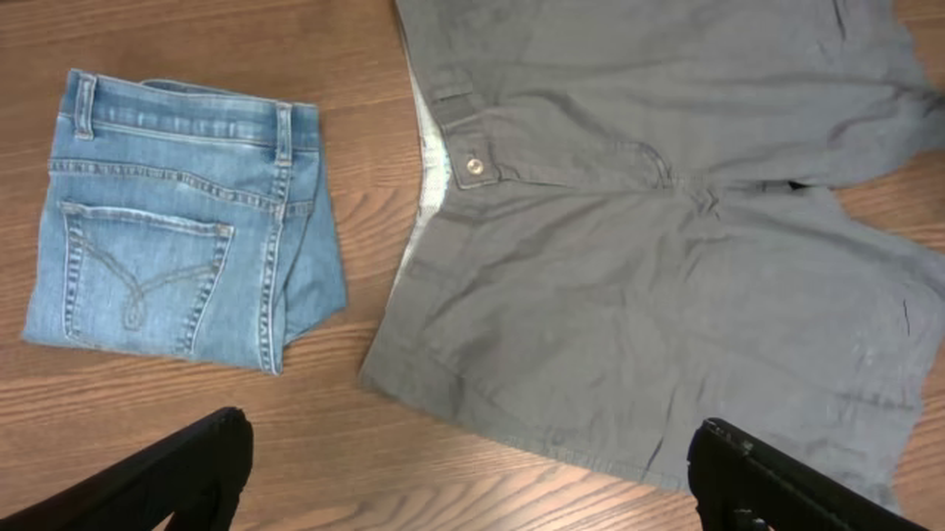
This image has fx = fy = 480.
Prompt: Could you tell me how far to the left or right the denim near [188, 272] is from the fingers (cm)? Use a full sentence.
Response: The left/right gap between the gripper fingers and the denim near [188, 272] measures 25.0 cm left.

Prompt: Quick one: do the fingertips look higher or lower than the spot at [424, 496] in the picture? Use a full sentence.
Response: In the picture, the fingertips appear higher than the spot at [424, 496].

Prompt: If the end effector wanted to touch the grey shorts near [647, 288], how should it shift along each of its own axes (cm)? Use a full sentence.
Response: The gripper should go 16.8 cm right, 15.1 cm down and 33.8 cm forward.

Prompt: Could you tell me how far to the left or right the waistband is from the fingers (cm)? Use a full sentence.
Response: The left/right gap between the gripper fingers and the waistband measures 26.7 cm left.

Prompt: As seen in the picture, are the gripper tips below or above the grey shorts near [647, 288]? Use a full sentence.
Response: In the picture, the gripper tips are below the grey shorts near [647, 288].

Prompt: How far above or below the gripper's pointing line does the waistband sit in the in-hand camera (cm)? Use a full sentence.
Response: Seen from the wrist camera, the waistband sits off the gripper axis vertically, at 1.8 cm up.

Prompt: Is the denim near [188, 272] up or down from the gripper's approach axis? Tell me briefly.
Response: You'd move down.

